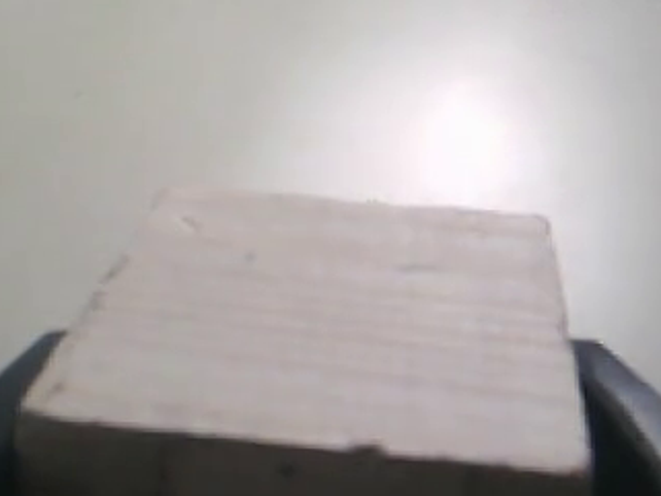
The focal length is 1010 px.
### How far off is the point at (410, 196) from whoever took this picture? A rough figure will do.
54 cm

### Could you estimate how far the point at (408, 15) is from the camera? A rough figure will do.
73 cm

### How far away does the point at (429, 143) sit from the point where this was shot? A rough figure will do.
59 cm

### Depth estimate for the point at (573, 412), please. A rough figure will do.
9 cm

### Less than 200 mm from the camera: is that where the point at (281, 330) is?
Yes

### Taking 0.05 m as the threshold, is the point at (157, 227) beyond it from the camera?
Yes

